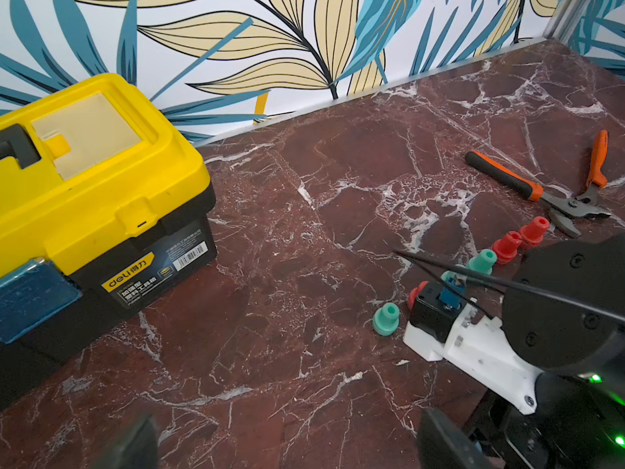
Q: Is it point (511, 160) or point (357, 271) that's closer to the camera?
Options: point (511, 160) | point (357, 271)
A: point (357, 271)
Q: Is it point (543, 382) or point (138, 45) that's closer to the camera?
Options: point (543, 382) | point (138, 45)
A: point (543, 382)
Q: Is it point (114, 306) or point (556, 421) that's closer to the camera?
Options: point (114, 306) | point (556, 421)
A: point (556, 421)
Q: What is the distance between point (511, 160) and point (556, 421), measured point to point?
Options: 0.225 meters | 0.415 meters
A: 0.415 meters
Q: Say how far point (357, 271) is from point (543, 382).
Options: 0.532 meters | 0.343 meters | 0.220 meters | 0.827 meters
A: 0.220 meters
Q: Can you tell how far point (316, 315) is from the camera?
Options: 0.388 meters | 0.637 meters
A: 0.388 meters
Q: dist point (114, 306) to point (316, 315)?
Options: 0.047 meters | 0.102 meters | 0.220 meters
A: 0.220 meters
